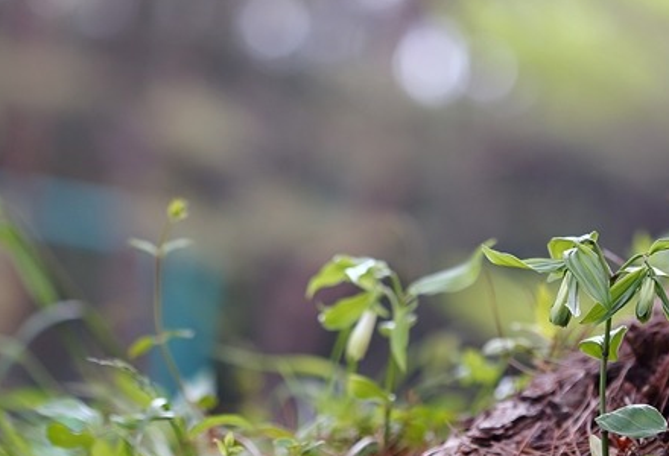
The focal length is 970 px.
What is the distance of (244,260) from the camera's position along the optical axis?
20.3 feet

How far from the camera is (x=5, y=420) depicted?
977 mm

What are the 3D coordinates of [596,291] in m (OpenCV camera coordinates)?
(0.15, 0.04, 0.55)

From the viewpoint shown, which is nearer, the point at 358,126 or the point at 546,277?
the point at 546,277

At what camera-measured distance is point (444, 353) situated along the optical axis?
1.08 metres

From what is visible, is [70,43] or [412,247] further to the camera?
[70,43]

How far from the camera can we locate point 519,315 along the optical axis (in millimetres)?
1702

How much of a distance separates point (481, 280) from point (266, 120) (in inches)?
145

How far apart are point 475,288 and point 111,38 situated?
14.1ft

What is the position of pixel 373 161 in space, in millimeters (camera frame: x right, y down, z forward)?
(281, -470, 6941)

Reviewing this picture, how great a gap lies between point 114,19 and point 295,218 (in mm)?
2086

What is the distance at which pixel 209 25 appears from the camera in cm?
729

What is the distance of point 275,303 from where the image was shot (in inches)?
248

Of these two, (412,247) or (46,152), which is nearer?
(412,247)

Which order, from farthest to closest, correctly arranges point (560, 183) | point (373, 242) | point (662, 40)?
point (560, 183) → point (373, 242) → point (662, 40)

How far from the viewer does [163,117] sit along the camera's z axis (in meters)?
6.49

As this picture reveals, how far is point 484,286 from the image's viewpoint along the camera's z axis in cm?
369

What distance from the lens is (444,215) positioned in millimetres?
7079

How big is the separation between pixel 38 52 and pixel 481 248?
20.5 feet

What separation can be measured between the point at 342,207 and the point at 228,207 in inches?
31.6

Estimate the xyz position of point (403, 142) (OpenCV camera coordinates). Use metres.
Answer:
(0.49, -0.61, 6.89)

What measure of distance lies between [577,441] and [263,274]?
5.88m

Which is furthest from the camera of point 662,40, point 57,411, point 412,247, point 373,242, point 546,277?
point 373,242
